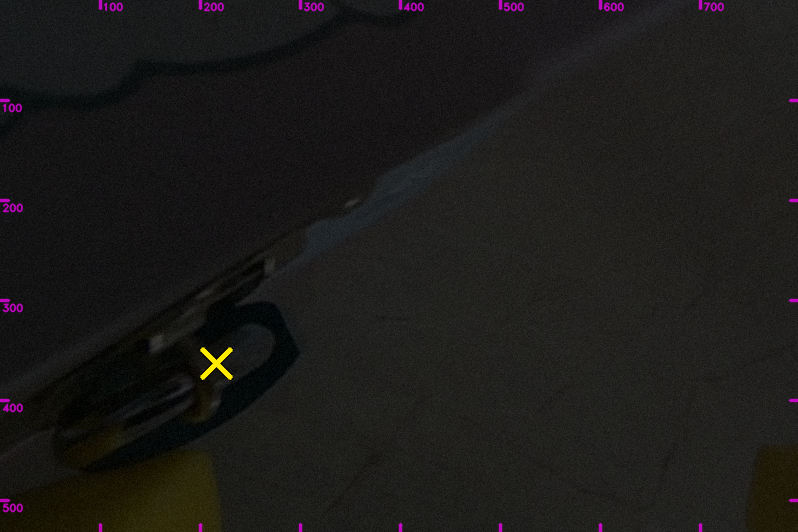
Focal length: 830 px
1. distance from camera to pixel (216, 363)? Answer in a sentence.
The depth of pixel (216, 363) is 0.089m.
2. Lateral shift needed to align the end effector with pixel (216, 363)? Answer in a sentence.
The horizontal offset in the image from the tool tip to pixel (216, 363) is 0.029m left.
